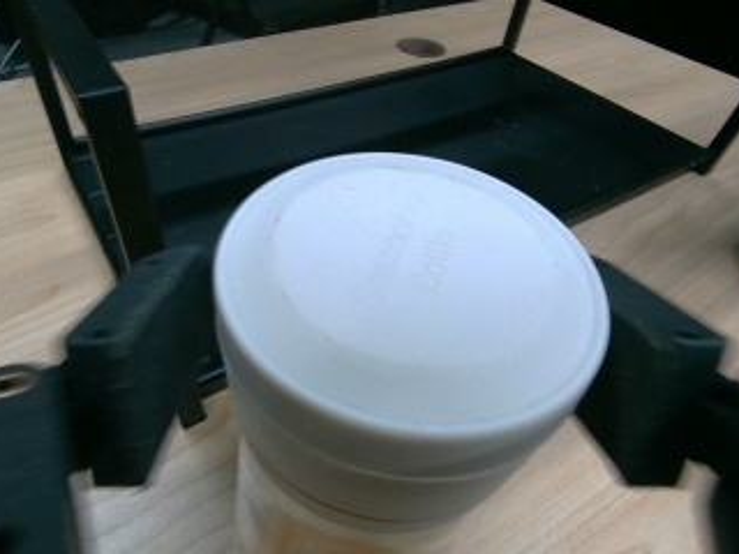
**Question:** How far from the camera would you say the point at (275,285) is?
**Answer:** 2.4 in

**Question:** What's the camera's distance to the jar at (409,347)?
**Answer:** 2.2 in

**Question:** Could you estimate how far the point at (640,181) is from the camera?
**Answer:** 13.2 in

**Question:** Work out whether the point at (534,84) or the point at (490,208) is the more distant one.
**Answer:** The point at (534,84)

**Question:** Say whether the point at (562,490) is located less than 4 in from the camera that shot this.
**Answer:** No

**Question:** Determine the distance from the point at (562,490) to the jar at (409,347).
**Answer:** 6.8 in

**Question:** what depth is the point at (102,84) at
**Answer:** 3.7 in

